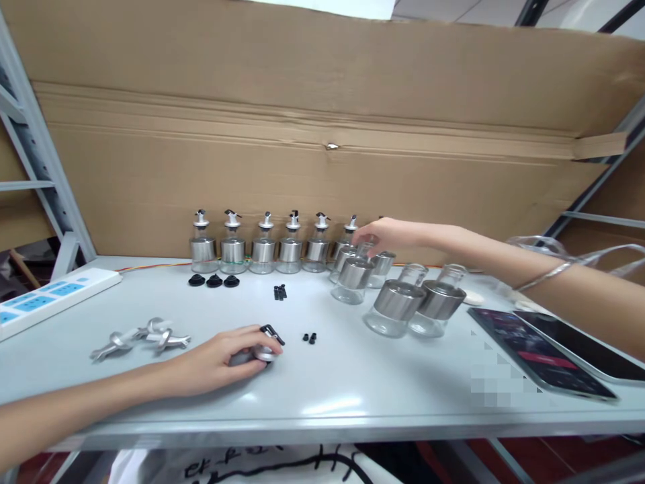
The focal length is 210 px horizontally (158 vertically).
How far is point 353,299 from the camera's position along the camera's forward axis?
0.433 m

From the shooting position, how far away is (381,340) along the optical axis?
346mm

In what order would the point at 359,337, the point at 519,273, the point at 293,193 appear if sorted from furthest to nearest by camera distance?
the point at 293,193
the point at 359,337
the point at 519,273

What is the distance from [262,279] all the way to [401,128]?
0.496 meters

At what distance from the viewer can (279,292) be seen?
1.350 ft

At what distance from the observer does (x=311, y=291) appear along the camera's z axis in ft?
1.422

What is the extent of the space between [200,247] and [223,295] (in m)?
0.147

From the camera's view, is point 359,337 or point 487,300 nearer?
point 359,337

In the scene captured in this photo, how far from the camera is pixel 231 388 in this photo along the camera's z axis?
21.2cm

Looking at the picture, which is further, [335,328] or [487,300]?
[487,300]

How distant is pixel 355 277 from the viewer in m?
0.406

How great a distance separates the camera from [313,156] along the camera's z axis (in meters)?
0.440

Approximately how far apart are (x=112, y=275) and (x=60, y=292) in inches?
2.90

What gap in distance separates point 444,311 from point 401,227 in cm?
19.3

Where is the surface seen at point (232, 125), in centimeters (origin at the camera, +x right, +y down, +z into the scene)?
(-17.4, -29.8, 38.0)

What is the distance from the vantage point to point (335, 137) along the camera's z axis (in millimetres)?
439

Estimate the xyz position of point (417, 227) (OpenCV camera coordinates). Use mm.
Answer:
(119, -25, 306)

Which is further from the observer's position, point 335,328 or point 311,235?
point 311,235

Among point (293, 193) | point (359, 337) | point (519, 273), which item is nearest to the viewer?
point (519, 273)

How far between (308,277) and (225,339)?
11.41 inches

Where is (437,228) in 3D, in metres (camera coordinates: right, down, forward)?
(0.138, -0.021, 0.297)

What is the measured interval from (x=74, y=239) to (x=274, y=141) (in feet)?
1.733

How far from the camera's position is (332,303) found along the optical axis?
40.8 centimetres
